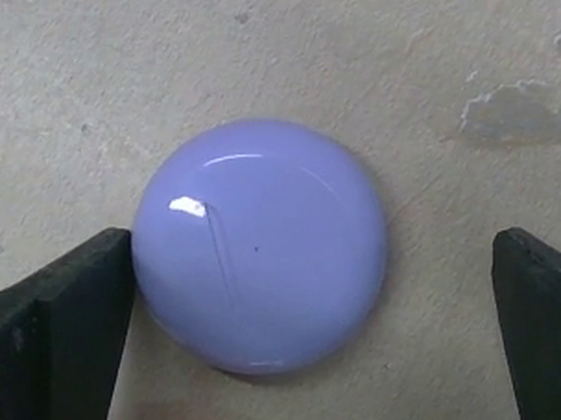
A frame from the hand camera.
viewer distance to the spot at (76, 10)	0.16m
the spot at (340, 83) distance to camera	0.15m
measured distance the spot at (340, 83) to the spot at (233, 295)	0.05m
the spot at (510, 393) distance from viewpoint	0.15m
measured depth of the spot at (286, 236)	0.14m
the spot at (286, 236) to the spot at (523, 240) dist	0.04m
the spot at (523, 240) range from camera	0.13m
